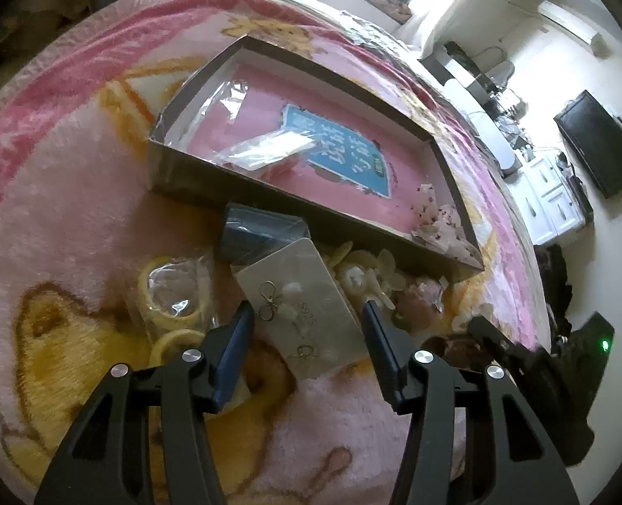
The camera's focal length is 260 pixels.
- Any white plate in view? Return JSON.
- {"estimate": false}
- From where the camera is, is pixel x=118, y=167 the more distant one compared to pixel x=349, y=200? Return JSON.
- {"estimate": false}
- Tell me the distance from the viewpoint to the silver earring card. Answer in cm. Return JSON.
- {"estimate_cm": 11.2}
